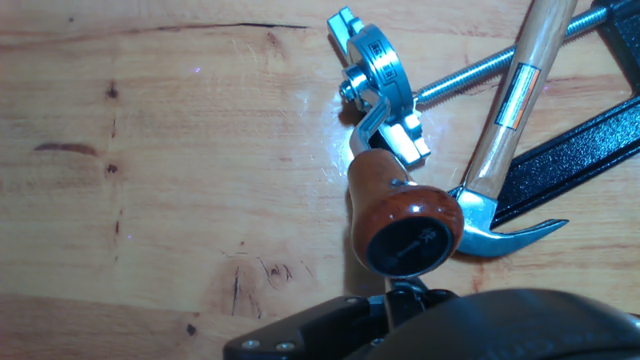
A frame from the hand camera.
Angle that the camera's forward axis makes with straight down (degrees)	7
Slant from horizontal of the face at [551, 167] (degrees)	1
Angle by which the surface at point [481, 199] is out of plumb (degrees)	83
